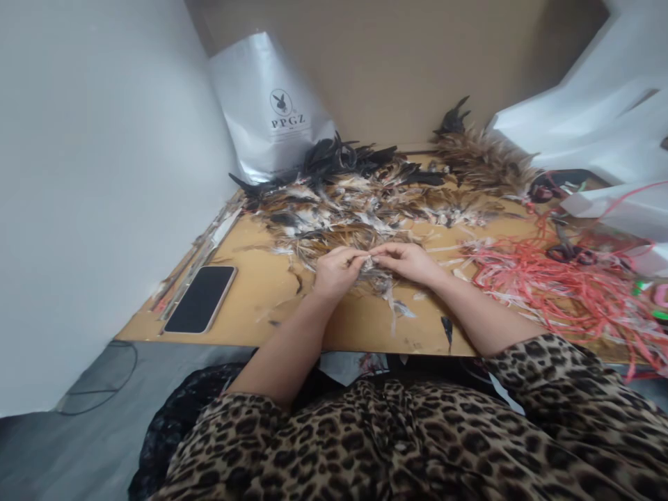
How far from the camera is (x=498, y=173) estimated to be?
1.626 ft

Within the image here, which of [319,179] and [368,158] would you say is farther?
[368,158]

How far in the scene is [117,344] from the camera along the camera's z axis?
112.5 cm

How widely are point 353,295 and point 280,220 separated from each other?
263 millimetres

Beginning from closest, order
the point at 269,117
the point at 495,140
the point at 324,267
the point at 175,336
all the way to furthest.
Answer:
the point at 324,267 → the point at 175,336 → the point at 269,117 → the point at 495,140

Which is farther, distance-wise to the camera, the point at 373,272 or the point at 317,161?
the point at 317,161

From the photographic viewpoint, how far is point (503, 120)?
0.601m

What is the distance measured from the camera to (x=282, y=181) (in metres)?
0.611

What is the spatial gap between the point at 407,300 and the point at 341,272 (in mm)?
140

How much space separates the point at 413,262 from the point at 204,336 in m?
0.370

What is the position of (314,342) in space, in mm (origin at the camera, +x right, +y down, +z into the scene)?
(-27, 171, 310)

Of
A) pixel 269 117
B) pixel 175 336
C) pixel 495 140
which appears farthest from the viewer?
pixel 495 140

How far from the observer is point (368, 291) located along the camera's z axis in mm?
384

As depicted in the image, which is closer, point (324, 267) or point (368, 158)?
point (324, 267)

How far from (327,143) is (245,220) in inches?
13.50

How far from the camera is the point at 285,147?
1.783ft

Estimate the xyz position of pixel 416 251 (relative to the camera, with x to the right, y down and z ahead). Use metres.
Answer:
(0.124, 0.001, 0.324)

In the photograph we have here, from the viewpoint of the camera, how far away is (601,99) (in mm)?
497

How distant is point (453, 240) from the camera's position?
44.5cm

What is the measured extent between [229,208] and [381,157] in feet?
1.578

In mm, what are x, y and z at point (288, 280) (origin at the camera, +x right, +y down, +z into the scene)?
(-86, 75, 427)

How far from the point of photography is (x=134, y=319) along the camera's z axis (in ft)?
1.359

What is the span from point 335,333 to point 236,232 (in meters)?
0.385
